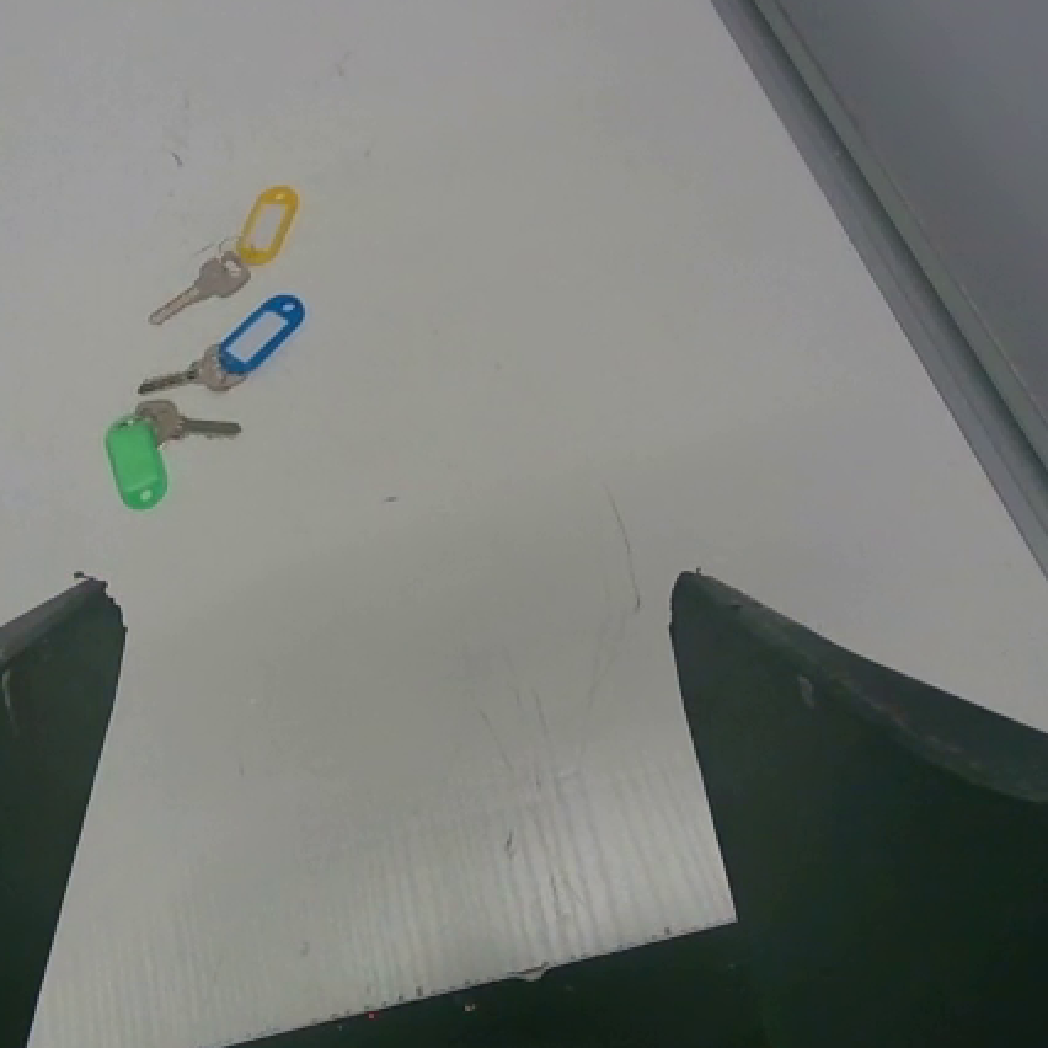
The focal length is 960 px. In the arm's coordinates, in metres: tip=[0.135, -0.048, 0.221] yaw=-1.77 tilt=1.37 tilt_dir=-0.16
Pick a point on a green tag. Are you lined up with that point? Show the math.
Green tag: at (134, 446)
Spot straight below the gripper: (504, 810)
Error right in the image: about -0.157 m
Error up in the image: about 0.158 m
Image right, in the arm's axes = (cos(yaw), sin(yaw)) = (cos(-1.77), sin(-1.77)) = (-0.198, -0.980)
Image up, in the arm's axes = (-sin(yaw), cos(yaw)) = (0.980, -0.198)
Move = error right * image right + error up * image up = -0.157 * (-0.198, -0.980) + 0.158 * (0.980, -0.198) = (0.186, 0.123) m
Target = tip + move = (0.135, -0.048) + (0.186, 0.123) = (0.321, 0.075) m
Distance to move = sqrt(0.186^2 + 0.123^2) = 0.223 m
Lined up (within 0.02 m)? 0.223 >= 0.02, so no
